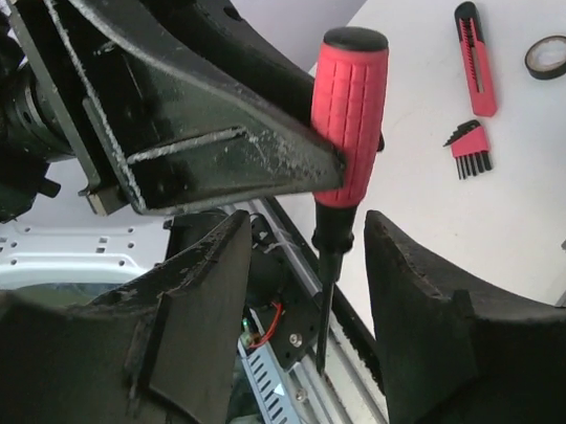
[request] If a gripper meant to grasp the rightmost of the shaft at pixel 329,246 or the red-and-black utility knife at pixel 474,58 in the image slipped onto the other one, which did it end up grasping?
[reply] The shaft.
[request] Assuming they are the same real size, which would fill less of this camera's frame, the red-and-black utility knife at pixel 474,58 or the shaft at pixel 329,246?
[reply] The red-and-black utility knife.
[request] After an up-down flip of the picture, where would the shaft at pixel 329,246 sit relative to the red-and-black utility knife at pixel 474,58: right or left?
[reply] Left.
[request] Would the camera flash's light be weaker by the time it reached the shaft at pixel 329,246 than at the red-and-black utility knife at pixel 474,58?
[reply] No.
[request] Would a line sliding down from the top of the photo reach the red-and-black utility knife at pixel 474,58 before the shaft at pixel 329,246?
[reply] Yes.
